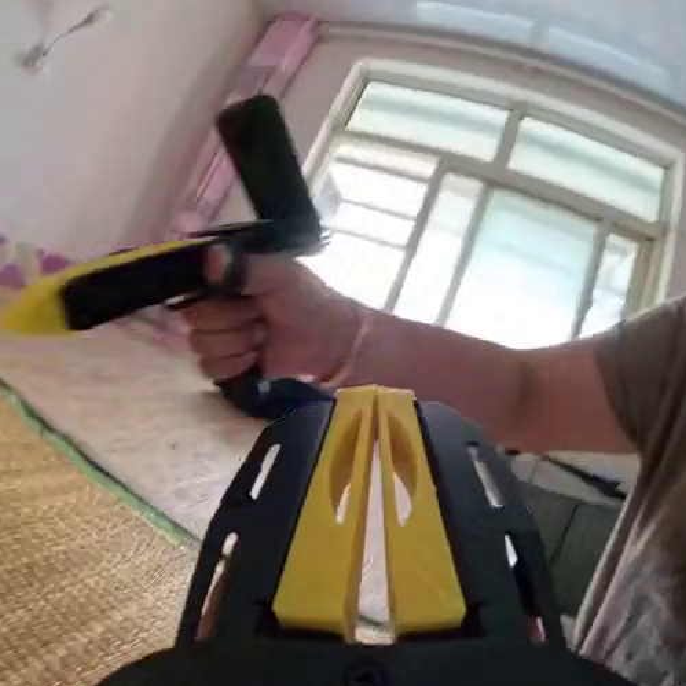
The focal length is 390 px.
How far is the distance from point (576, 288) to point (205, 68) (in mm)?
2704

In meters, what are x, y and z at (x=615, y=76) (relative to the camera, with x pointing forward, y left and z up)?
(1.770, -1.663, 1.761)

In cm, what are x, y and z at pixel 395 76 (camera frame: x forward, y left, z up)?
(230.5, -31.6, 182.0)

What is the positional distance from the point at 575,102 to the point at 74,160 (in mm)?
2874

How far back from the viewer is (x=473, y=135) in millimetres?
2193

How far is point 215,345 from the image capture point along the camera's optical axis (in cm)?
22.1

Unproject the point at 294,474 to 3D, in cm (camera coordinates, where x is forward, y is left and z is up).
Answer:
(8.8, 1.2, -3.1)

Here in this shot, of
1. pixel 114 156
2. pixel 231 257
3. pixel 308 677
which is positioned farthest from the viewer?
pixel 114 156

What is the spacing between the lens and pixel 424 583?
0.06 meters

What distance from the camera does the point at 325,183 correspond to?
2461 mm

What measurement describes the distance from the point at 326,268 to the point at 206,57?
167.5 cm

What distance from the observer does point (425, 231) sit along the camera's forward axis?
87.82 inches

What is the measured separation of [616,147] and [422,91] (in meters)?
1.33

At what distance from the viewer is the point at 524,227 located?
2071 millimetres

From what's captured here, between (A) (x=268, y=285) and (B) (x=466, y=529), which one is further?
(A) (x=268, y=285)

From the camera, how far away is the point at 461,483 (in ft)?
0.27

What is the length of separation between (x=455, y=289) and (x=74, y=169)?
219.8cm

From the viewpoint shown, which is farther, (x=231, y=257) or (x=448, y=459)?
(x=231, y=257)

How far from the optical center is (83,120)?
1.61m

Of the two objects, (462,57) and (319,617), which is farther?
(462,57)

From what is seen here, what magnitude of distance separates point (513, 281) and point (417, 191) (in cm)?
79.7

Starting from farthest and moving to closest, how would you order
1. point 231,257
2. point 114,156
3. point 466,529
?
point 114,156
point 231,257
point 466,529

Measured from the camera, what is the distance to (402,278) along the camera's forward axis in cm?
222.4
